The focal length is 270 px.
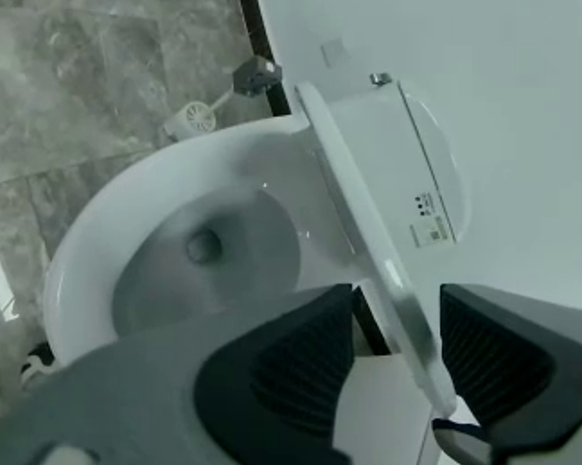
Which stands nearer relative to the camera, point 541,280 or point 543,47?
point 543,47

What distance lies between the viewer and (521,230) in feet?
2.099

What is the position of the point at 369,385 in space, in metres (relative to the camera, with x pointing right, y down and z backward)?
(0.229, 0.539, -0.911)

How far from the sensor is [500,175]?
0.615 m

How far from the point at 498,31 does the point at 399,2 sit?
1.068ft

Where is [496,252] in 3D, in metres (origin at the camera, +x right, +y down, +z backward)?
(0.639, 0.102, -0.721)

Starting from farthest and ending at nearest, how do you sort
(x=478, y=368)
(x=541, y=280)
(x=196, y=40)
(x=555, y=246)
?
1. (x=196, y=40)
2. (x=541, y=280)
3. (x=555, y=246)
4. (x=478, y=368)

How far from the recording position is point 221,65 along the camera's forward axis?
2.947ft

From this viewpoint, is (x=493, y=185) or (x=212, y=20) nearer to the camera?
(x=493, y=185)

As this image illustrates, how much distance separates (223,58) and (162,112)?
1.104 feet

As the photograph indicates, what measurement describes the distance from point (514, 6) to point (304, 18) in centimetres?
72.7

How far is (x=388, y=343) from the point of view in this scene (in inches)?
46.04

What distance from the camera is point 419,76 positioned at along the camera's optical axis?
25.41 inches

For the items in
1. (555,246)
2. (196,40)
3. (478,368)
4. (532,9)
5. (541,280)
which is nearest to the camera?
(478,368)

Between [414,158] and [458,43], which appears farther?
[458,43]

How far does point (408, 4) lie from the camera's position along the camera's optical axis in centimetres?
56.7

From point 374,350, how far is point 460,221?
950 millimetres

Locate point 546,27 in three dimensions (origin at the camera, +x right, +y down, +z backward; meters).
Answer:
(0.637, -0.521, -0.351)

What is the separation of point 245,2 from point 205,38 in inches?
11.81

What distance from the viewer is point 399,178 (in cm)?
50.9

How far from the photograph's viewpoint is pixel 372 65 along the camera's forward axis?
0.724 m

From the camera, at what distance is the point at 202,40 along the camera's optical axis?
2.753 ft

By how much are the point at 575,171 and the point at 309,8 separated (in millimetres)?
1061
